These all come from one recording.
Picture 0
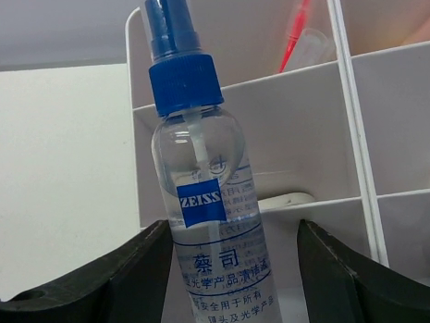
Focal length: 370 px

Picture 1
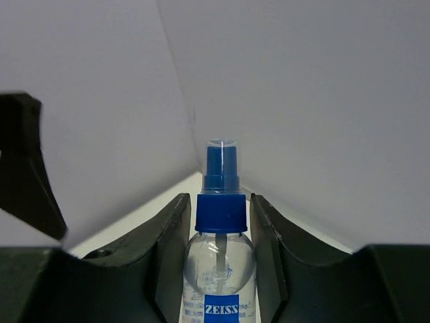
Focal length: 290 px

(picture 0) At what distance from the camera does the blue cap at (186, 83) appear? Approximately 11.4 centimetres
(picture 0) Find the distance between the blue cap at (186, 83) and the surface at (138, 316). Approximately 7.0 centimetres
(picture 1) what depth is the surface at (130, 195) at Approximately 76.1 centimetres
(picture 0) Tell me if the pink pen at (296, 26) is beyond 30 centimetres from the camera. No
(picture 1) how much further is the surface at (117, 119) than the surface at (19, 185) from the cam Approximately 43.2 centimetres
